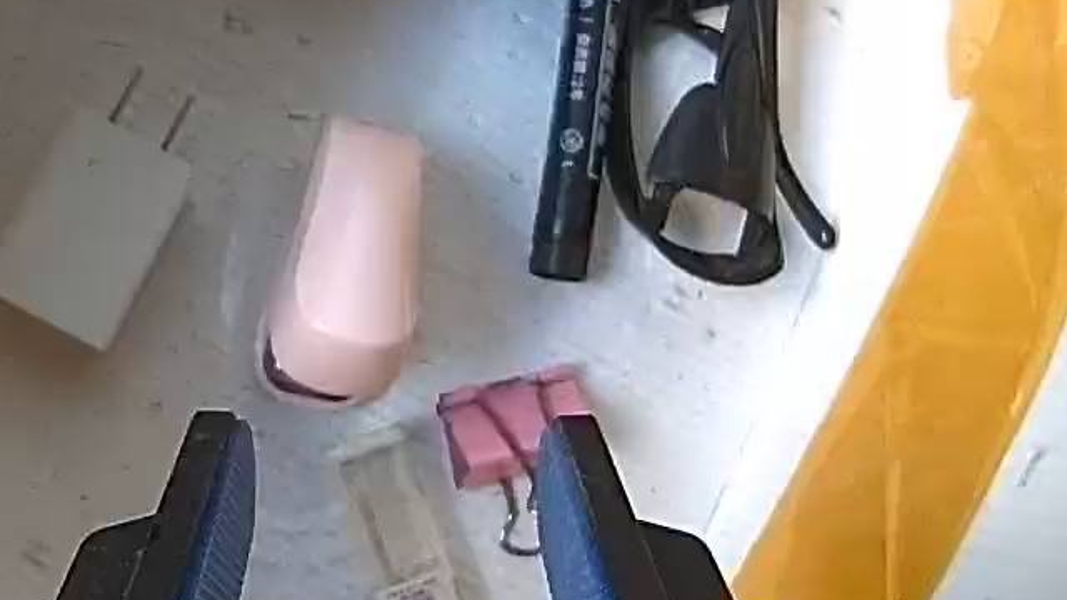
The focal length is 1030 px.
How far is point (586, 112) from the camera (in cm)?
23.4
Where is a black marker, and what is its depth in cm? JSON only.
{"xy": [586, 125], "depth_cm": 23.4}
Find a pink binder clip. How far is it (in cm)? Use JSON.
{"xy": [510, 417], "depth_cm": 22.5}
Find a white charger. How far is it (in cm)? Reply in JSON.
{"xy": [94, 225], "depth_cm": 19.9}
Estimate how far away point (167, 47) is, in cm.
22.8
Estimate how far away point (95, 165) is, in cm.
20.1
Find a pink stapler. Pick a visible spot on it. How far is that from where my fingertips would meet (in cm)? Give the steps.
Where the fingertips would meet: pixel (385, 439), depth ≈ 13.1 cm
Pink stapler: pixel (352, 259), depth ≈ 18.9 cm
Forward = object depth - fingertip depth = 18.9 - 13.1 = 5.8 cm
Right of the fingertips ≈ -0.6 cm
Down from the fingertips ≈ -1.9 cm
Distance = sqrt(forward^2 + right^2 + down^2) = sqrt(5.8^2 + (-0.6)^2 + (-1.9)^2) = 6.1 cm
